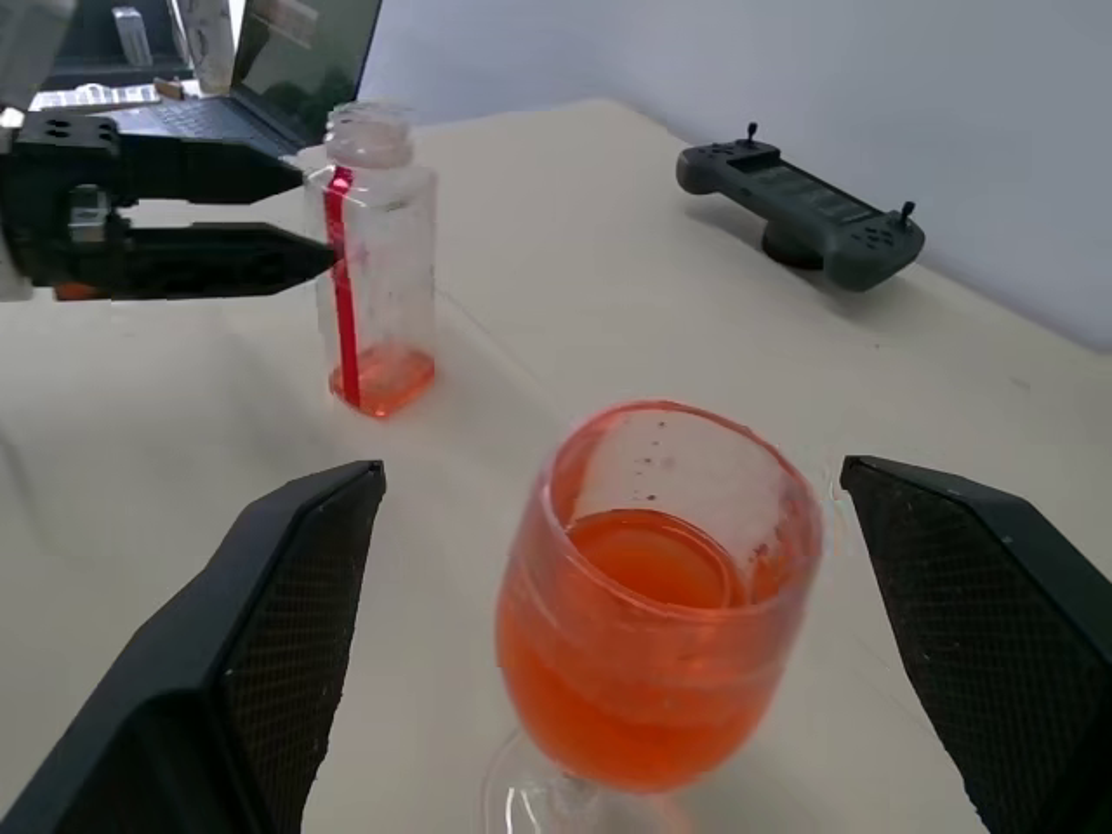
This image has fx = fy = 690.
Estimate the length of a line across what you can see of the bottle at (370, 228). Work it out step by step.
True span: about 16.2 cm
Opposite edges: (370, 103), (370, 414)
Span in pixels = 414 - 103 = 311 px
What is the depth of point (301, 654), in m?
0.071
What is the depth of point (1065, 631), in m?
0.061
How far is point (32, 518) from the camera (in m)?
0.309
